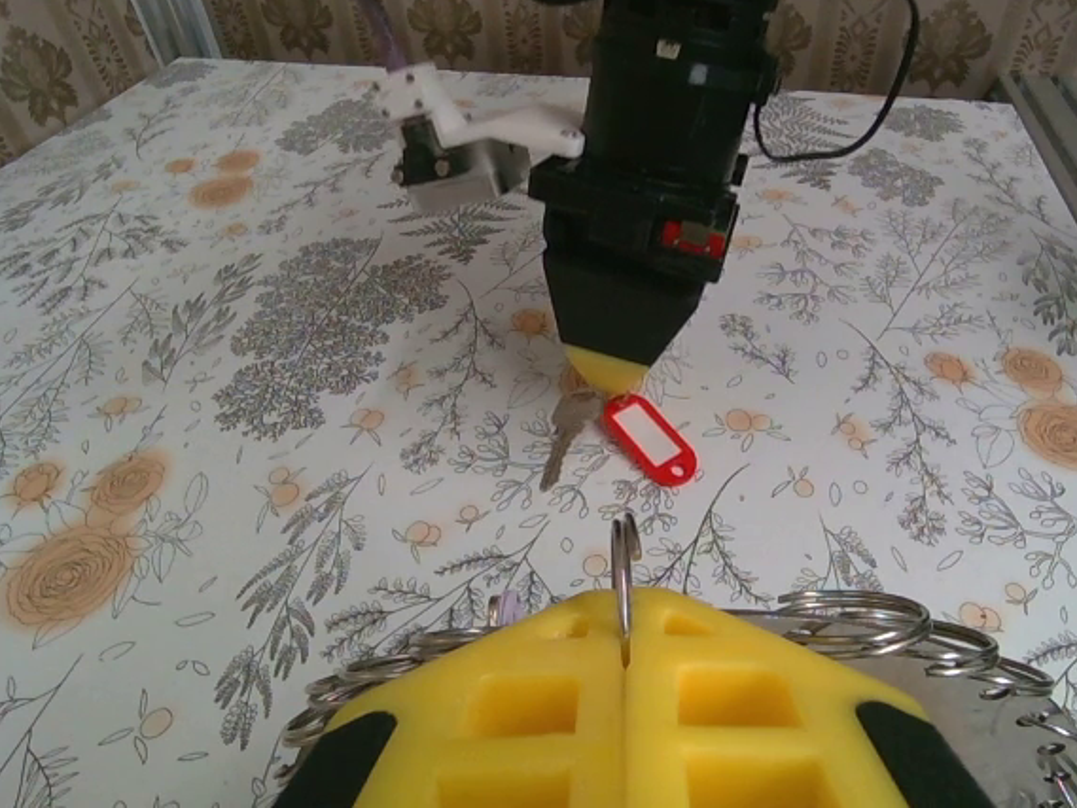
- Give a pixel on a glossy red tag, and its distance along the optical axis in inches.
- (646, 438), 12.2 inches
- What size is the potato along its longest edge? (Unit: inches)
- I don't see the potato anywhere in the frame.
